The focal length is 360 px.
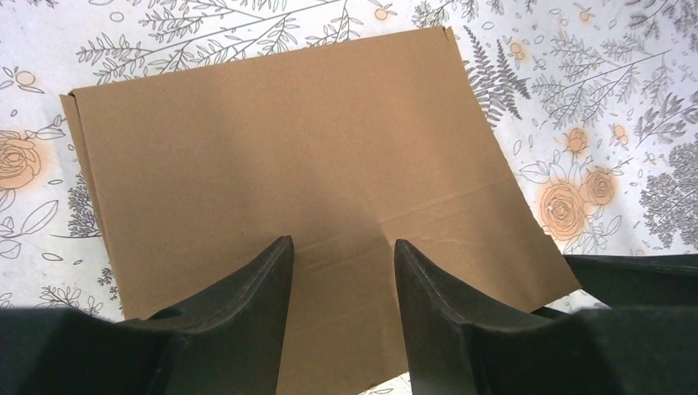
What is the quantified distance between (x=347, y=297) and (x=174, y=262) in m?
0.08

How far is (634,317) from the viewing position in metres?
0.03

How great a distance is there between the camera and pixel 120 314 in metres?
0.18

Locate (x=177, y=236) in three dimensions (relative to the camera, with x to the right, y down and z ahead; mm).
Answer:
(-74, 15, 150)

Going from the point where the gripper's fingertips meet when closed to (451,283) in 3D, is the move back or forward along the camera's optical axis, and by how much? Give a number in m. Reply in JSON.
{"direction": "back", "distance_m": 0.053}

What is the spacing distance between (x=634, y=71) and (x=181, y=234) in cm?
36.1

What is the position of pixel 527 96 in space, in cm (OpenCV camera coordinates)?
(13.0, -7.7, 25.9)

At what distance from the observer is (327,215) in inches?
6.50

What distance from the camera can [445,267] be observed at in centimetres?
17.0

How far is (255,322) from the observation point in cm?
8.9

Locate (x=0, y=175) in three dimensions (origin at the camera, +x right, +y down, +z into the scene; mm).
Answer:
(-170, -12, 170)

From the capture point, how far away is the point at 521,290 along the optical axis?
6.75 inches

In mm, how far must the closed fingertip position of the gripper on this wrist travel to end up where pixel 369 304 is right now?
32

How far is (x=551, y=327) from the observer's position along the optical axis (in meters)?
0.04

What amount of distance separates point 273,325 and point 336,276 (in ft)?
0.17

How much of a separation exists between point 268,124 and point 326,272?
75mm

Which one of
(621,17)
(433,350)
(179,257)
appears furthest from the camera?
(621,17)

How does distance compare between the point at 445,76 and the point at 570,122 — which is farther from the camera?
the point at 570,122

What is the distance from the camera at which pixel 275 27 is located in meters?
0.21

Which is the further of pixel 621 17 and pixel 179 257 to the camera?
pixel 621 17

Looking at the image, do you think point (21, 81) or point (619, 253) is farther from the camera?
point (619, 253)

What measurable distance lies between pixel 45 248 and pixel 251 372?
6.03 inches

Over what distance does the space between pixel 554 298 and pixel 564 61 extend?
0.650ft

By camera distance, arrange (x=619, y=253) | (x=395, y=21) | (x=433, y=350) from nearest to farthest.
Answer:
(x=433, y=350) → (x=395, y=21) → (x=619, y=253)

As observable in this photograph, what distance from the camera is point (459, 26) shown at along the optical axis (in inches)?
9.88

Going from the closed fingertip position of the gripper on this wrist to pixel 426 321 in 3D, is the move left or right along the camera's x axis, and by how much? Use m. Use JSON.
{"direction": "right", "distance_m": 0.022}

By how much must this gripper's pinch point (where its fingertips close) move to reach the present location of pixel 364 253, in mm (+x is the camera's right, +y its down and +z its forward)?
(8, 5, 15)
